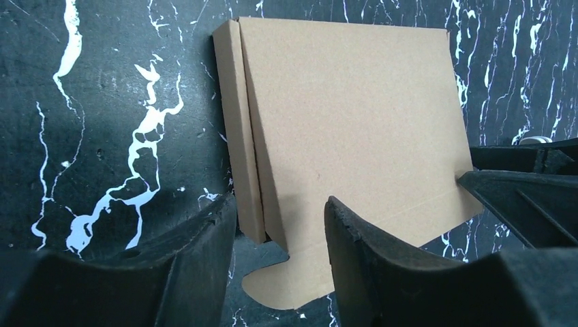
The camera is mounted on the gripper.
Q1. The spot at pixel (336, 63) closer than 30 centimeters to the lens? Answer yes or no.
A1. Yes.

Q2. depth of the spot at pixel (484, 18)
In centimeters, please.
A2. Roughly 33.2 centimeters from the viewpoint.

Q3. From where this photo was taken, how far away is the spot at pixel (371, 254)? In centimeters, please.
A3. 7.6 centimeters.

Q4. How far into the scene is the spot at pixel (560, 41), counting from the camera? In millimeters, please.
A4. Approximately 445 millimeters.

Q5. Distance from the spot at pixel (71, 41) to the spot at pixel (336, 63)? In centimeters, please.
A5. Around 14.4 centimeters.

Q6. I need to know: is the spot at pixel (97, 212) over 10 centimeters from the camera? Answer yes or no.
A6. Yes.

